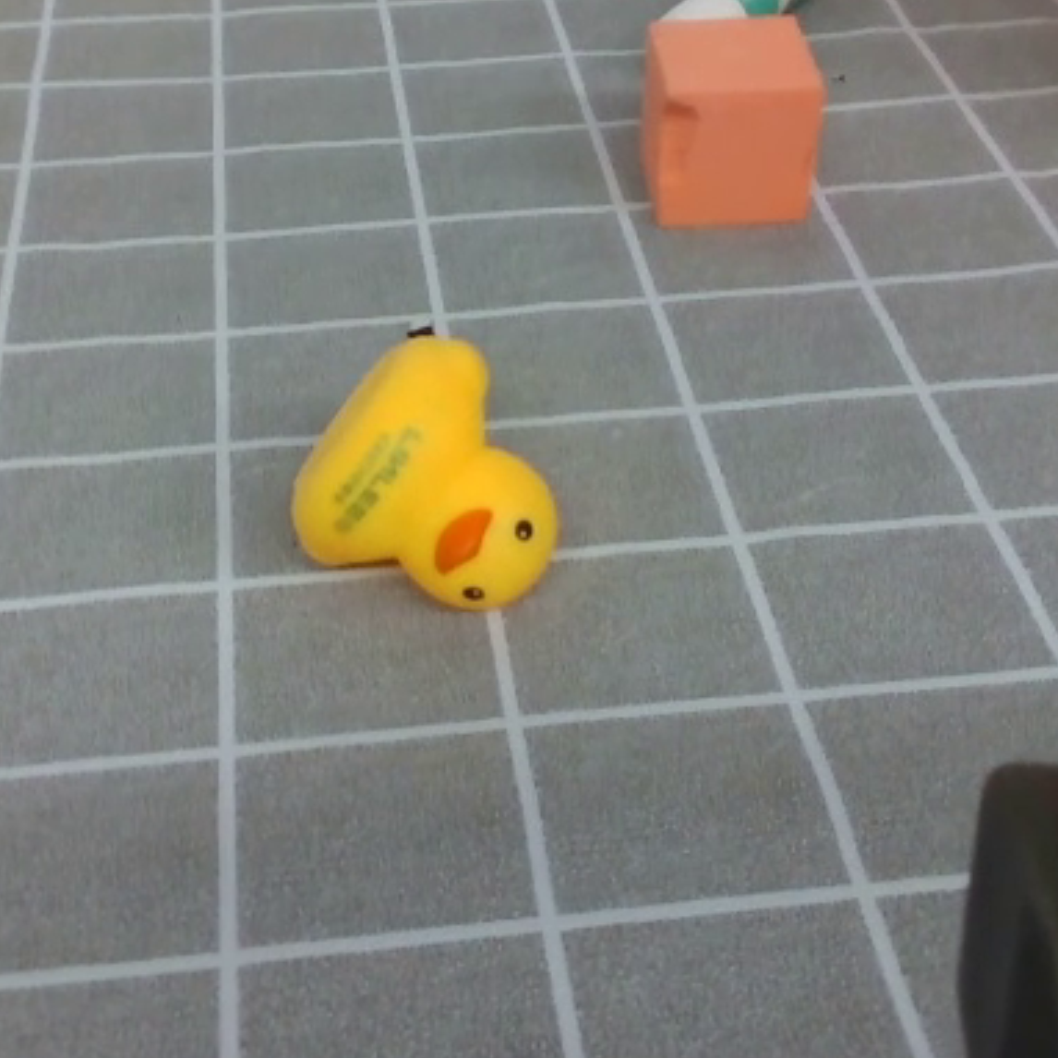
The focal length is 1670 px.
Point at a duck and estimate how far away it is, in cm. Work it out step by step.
Pixel: (405, 483)
Opposite edges: (325, 432), (555, 505)
Size in pixels = √((555 - 325)² + (505 - 432)²) = 241 px
Physical size ≈ 4.3 cm
Depth = focal length · physical size / size in pixels = 1670 · 4.3 / 241 = 29.8 cm
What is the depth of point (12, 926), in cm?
26.0
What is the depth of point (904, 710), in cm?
29.1
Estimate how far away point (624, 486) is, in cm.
33.7
